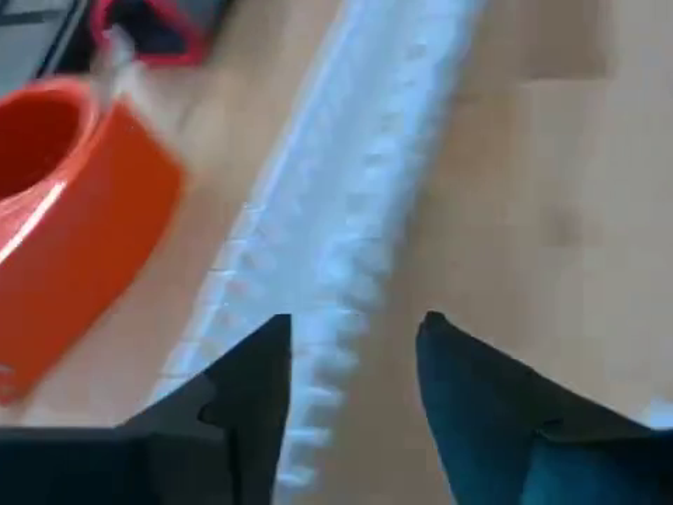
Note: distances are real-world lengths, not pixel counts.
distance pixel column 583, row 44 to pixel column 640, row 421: 18.5 cm
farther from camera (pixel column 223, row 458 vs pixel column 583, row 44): pixel column 583, row 44
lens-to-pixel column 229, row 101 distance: 27.5 cm
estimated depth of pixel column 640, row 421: 16.8 cm
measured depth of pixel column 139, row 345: 22.1 cm
